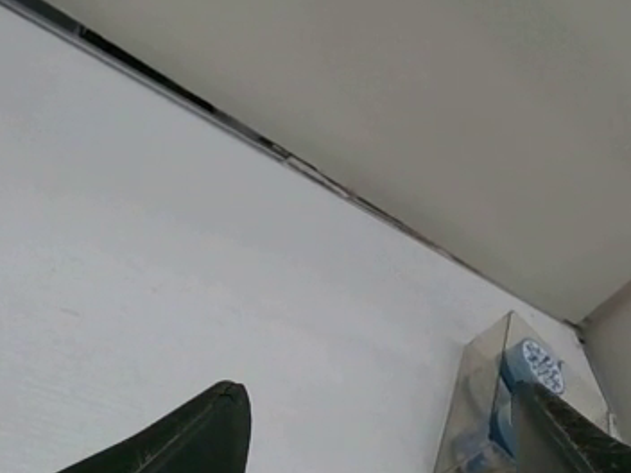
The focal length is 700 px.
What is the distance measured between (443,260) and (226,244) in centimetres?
34.5

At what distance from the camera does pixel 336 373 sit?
55.1 cm

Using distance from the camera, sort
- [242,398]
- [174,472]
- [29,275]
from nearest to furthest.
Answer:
1. [174,472]
2. [242,398]
3. [29,275]

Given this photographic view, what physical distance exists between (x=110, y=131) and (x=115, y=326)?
19.0 cm

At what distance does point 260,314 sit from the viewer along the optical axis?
53.9cm

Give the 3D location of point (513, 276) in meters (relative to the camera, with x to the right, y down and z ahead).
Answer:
(0.271, 0.055, 0.939)

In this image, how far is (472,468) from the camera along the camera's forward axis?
52.0 centimetres

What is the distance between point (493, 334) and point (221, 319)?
306 mm

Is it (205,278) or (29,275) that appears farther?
(205,278)

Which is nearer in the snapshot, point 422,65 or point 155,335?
point 155,335

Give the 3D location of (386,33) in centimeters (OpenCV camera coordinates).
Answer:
(6.9, -19.1, 68.5)

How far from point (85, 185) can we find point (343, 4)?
0.966 feet

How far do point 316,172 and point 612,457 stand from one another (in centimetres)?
69.0

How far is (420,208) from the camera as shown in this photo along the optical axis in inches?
32.93

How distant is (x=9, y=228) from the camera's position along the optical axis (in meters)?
0.442

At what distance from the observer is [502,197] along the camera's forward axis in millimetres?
843

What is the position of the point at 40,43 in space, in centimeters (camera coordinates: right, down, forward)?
(-20.9, -14.6, 58.8)

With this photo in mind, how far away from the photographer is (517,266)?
923 millimetres

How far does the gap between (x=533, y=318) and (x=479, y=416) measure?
0.401 m

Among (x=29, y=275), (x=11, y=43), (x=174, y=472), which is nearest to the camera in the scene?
(x=174, y=472)

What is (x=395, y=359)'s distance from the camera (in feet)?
2.035

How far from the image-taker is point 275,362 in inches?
20.18

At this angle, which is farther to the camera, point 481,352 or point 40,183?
point 481,352
